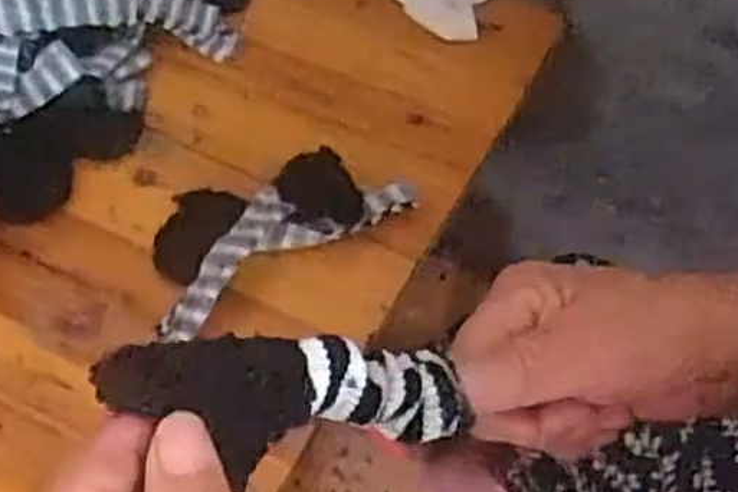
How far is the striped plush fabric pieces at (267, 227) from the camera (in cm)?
68.7
